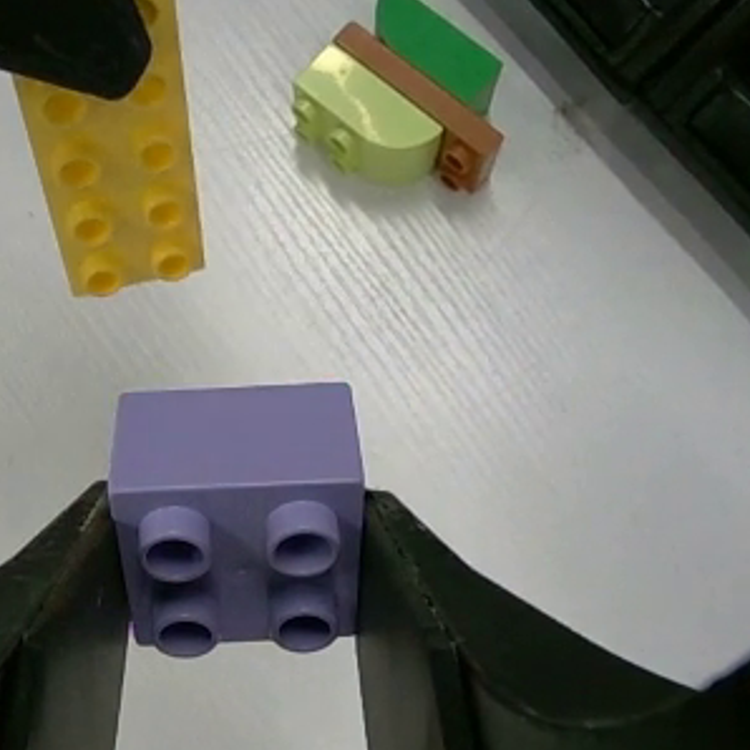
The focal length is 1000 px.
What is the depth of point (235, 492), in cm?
12.5
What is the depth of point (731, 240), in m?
0.325
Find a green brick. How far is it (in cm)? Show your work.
Position in the image: (408, 26)
Endpoints: (378, 2), (491, 89)
Apparent size = √((491 − 378)² + (89 − 2)²) = 143 px
Real size ≈ 4.7 cm
Distance = focal length × real size / apparent size = 1000 × 4.7 / 143 = 32.9 cm
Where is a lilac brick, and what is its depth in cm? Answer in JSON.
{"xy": [235, 484], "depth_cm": 12.5}
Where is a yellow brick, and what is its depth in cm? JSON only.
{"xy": [111, 157], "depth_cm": 19.2}
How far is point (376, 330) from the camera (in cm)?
32.9
